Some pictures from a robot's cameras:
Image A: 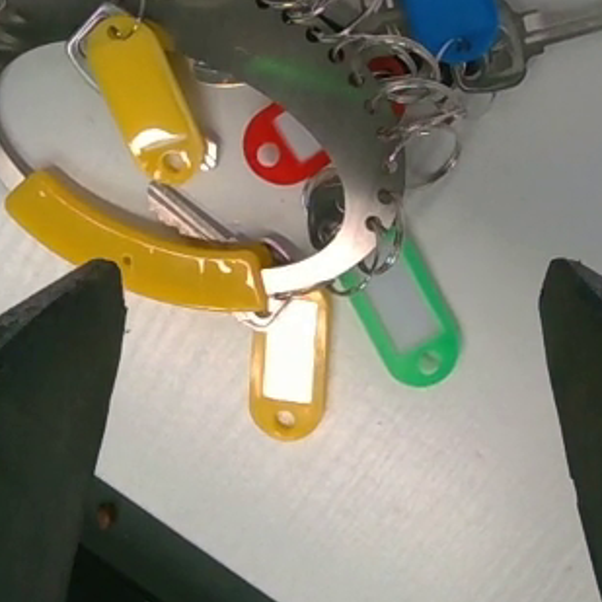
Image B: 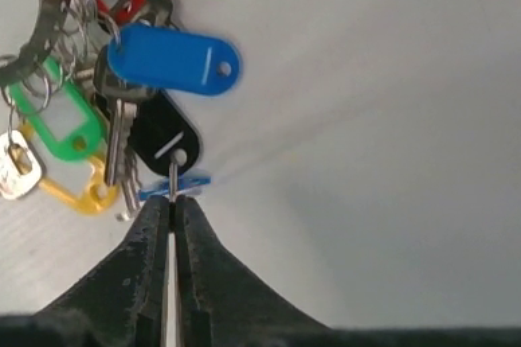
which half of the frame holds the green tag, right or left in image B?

Left

